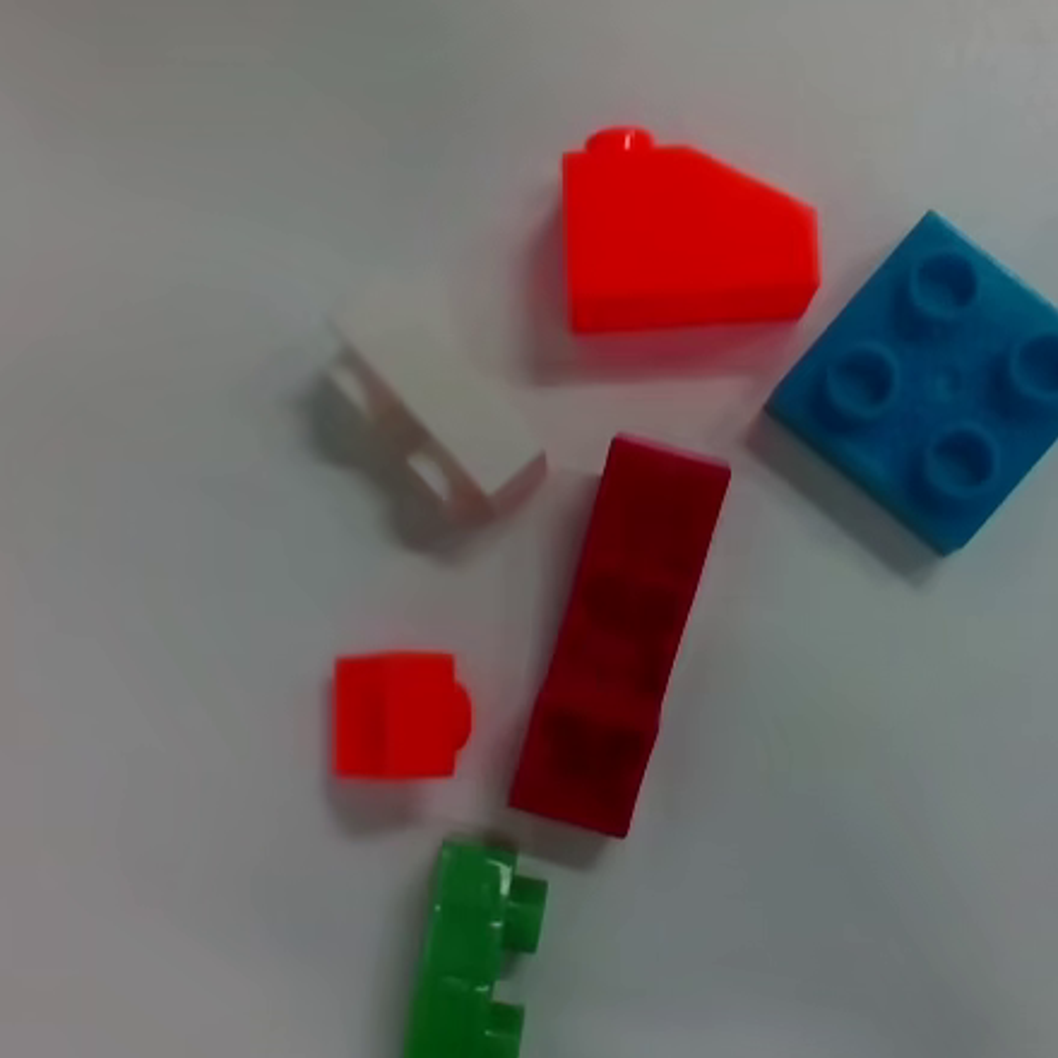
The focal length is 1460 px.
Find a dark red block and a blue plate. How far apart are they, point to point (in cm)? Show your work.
Dark red block: at (623, 638), depth ≈ 18.5 cm
Blue plate: at (938, 378), depth ≈ 18.6 cm
Difference across the image ≈ 5.2 cm
Depth difference = 18.6 − 18.5 = 0.1 cm
Total distance = √(difference across the image² + depth difference²) = √(5.2² + 0.1²) = 5.2 cm
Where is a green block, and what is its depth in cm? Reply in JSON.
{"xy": [465, 972], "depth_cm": 17.6}
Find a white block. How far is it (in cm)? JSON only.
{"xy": [426, 434], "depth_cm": 18.2}
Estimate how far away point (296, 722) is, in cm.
19.2
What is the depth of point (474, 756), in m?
0.192
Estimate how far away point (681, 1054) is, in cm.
18.7
